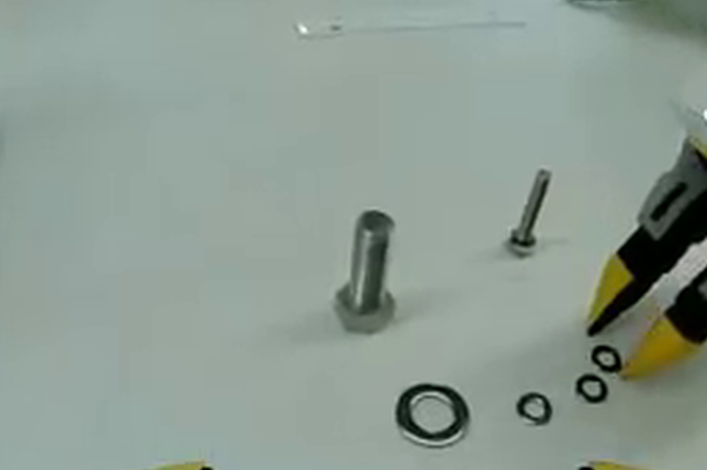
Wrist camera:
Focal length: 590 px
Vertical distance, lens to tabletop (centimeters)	25.2
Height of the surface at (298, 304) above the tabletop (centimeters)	0.0
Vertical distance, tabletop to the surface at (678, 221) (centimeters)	8.3
